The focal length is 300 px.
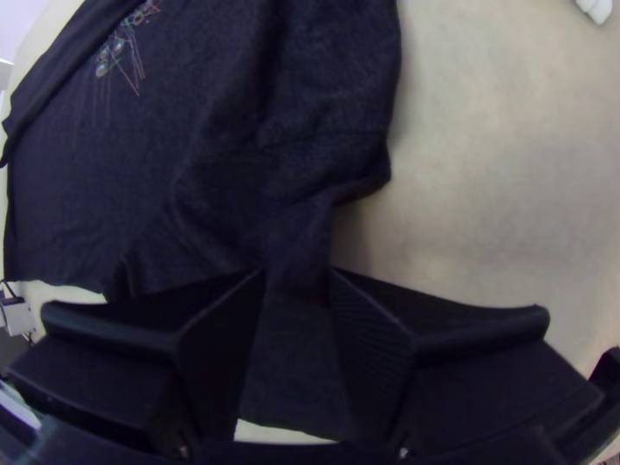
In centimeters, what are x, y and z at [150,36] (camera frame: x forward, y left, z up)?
(18.0, 13.4, 16.0)

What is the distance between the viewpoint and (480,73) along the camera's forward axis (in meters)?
0.115

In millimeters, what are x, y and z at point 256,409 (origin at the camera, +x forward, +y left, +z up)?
(162, 32, -114)

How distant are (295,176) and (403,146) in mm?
54

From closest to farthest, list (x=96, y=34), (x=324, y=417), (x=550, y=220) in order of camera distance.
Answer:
(x=550, y=220)
(x=324, y=417)
(x=96, y=34)

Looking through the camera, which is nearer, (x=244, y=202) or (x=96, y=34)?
(x=244, y=202)

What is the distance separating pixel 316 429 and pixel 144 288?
14.7 centimetres

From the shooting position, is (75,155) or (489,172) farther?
(75,155)

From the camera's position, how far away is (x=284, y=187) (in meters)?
0.140

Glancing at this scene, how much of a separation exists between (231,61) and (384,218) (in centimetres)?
12.0

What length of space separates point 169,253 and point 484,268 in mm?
181

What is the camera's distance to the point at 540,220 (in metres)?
0.113

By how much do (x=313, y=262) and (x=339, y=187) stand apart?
1.39 inches

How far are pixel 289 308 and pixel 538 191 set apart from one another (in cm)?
13.7

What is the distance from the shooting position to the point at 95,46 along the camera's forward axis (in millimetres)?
204

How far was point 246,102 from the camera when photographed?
13.9cm

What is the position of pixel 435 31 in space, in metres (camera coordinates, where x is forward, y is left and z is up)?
(0.119, -0.068, 0.103)

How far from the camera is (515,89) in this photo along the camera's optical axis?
109mm

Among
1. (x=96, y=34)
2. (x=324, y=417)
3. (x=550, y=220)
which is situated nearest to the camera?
(x=550, y=220)

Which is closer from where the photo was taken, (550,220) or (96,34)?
(550,220)

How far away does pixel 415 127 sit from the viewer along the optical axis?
0.425 feet

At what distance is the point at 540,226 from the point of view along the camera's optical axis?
0.113m

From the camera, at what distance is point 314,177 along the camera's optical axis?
0.437 ft
